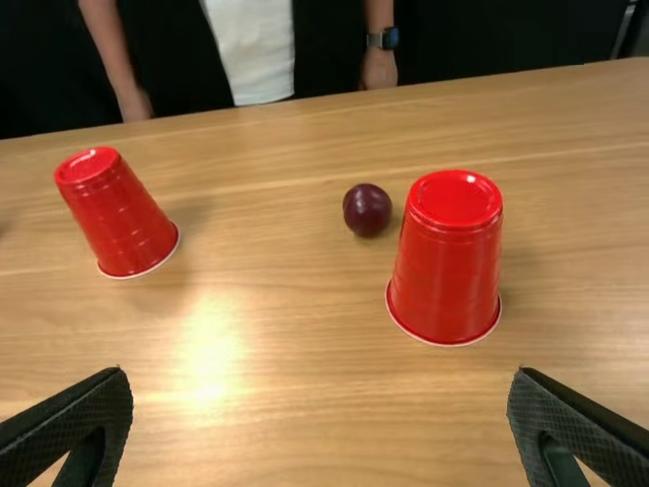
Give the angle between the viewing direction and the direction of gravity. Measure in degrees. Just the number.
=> 45
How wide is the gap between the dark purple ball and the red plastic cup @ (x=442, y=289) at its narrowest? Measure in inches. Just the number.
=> 2.6
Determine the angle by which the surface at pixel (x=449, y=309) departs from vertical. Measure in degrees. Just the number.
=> 8
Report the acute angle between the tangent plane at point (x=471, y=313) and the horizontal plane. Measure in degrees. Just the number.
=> 82
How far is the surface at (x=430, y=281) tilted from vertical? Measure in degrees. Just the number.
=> 7
